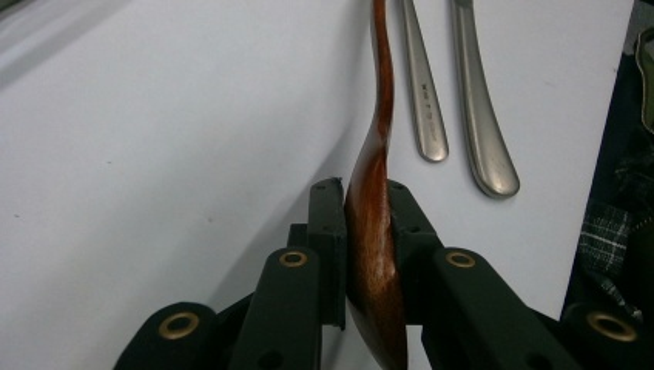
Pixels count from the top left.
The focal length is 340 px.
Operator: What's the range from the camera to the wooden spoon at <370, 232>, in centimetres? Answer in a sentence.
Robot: From the lens, the wooden spoon at <370, 232> is about 8.0 centimetres away.
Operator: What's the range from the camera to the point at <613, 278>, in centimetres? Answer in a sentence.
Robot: From the lens, the point at <613, 278> is about 19.3 centimetres away.
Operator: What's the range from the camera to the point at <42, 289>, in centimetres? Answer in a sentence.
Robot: From the lens, the point at <42, 289> is about 10.7 centimetres away.
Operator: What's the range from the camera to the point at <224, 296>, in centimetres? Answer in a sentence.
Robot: From the lens, the point at <224, 296> is about 11.2 centimetres away.
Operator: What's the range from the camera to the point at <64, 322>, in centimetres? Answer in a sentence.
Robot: From the lens, the point at <64, 322> is about 10.4 centimetres away.
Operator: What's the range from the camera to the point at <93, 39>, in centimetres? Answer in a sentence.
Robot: From the lens, the point at <93, 39> is about 14.9 centimetres away.
